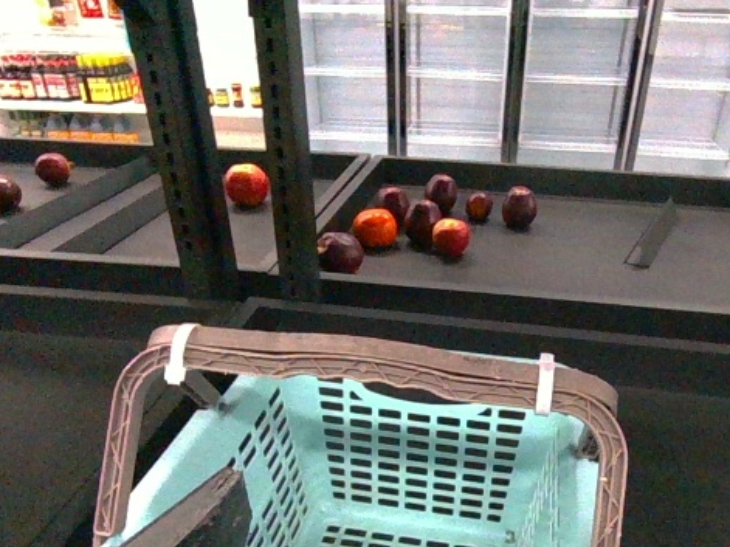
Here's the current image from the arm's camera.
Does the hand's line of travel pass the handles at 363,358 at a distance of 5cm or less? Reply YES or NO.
NO
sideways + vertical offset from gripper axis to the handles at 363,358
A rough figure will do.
left by 5cm; down by 10cm
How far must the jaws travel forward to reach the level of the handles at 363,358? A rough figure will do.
22cm
